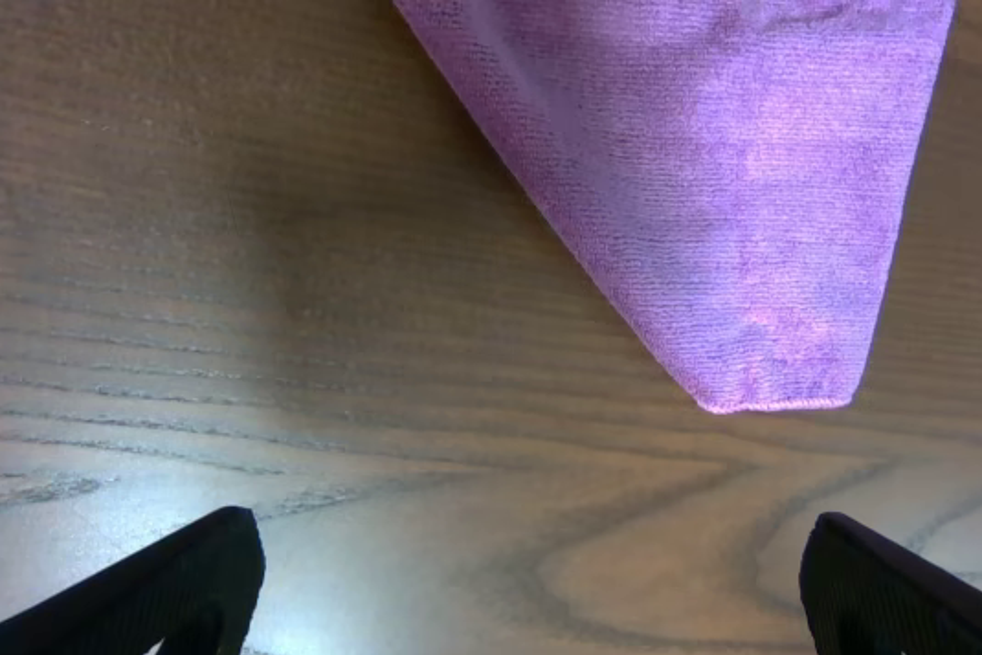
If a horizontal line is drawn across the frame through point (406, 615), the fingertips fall above it.
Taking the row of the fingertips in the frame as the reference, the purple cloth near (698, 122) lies above it.
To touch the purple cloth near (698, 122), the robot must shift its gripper 6 cm to the right, 5 cm up and 14 cm forward.
